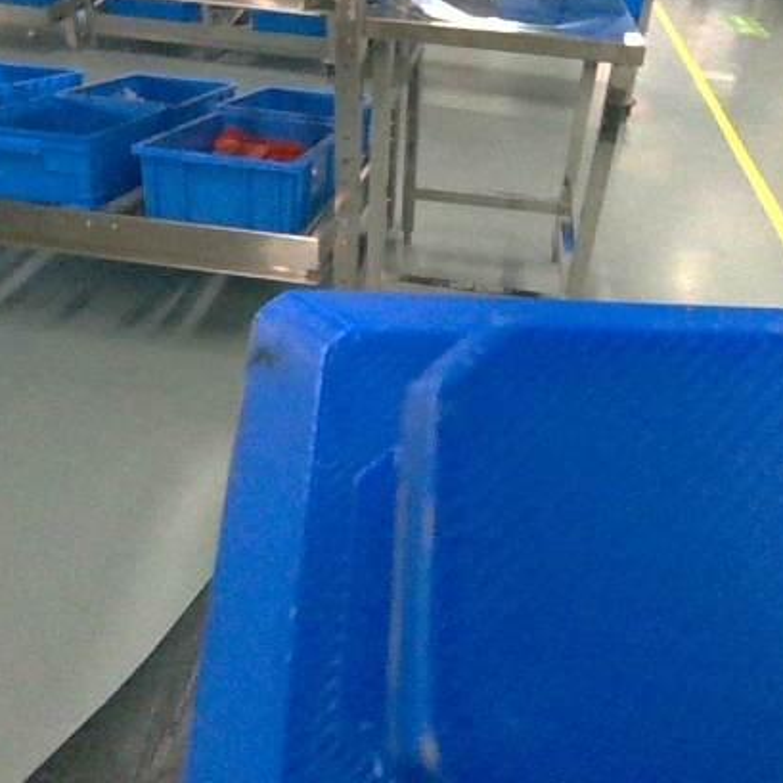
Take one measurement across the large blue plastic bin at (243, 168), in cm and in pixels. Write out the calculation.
True size ≈ 38.4 cm
Edge pixels: (141, 156), (325, 178)
Size in the image = √((325 − 141)² + (178 − 156)²) = 185 px
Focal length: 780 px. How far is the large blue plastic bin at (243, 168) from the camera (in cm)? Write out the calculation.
Distance from the camera = focal length × true size ÷ size in the image = 780 × 38.4 ÷ 185 = 161.9 cm
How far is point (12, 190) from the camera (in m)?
1.684
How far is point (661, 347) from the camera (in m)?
0.069
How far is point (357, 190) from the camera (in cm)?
167.3
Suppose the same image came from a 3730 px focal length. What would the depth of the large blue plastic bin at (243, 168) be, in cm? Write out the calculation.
Distance from the camera = focal length × true size ÷ size in the image = 3730 × 38.4 ÷ 185 = 774.2 cm
